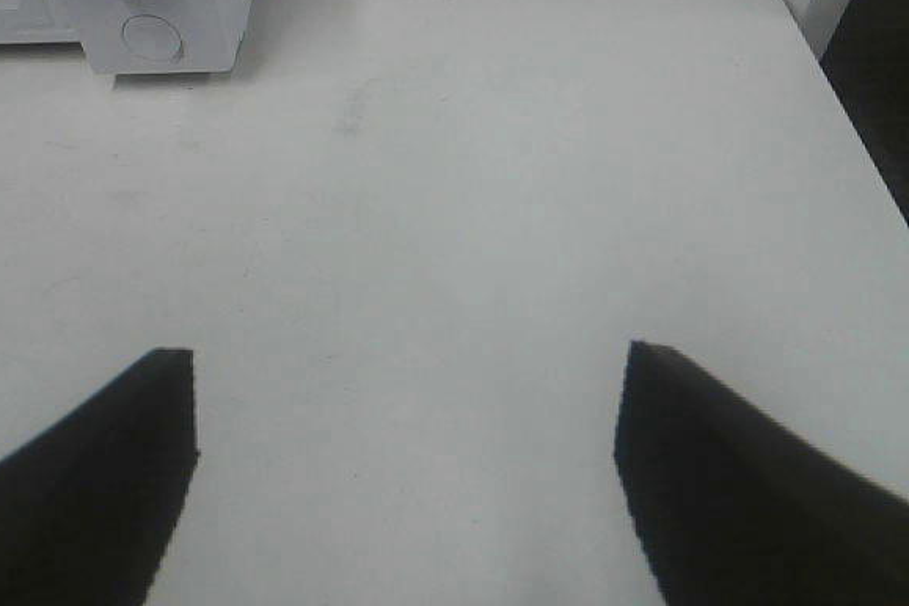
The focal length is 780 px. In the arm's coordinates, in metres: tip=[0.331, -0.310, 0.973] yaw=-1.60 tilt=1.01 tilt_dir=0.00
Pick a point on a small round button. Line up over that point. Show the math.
Small round button: at (149, 36)
Going straight down, the gripper lands: below the picture
Error right in the picture ≈ -0.163 m
Error up in the picture ≈ 0.330 m
Picture right, in the arm's axes = (cos(yaw), sin(yaw)) = (cos(-1.60), sin(-1.60)) = (-0.029, -1.000)
Picture up, in the arm's axes = (-sin(yaw), cos(yaw)) = (1.000, -0.029)
Move = error right · picture right + error up · picture up = -0.163 · (-0.029, -1.000) + 0.330 · (1.000, -0.029) = (0.335, 0.153) m
New position = tip + move = (0.331, -0.310) + (0.335, 0.153) = (0.666, -0.157) m
Length of the move = √(0.335² + 0.153²) = 0.368 m
Lined up before moving (within 0.02 m)? 0.368 ≥ 0.02, so no
